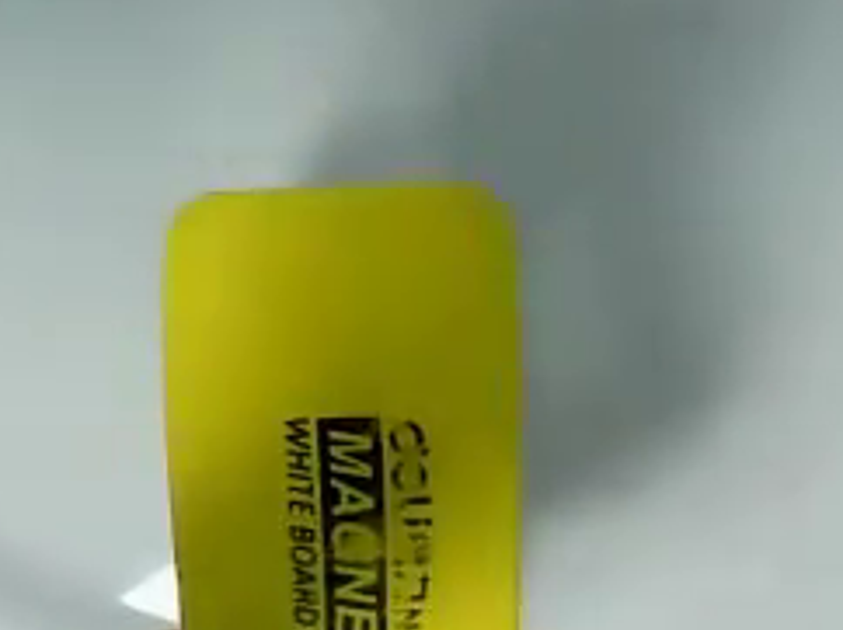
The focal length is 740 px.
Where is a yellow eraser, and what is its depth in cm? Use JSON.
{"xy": [339, 321], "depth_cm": 9.0}
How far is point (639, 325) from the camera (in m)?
0.166
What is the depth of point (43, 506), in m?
0.172
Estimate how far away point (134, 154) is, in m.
0.172
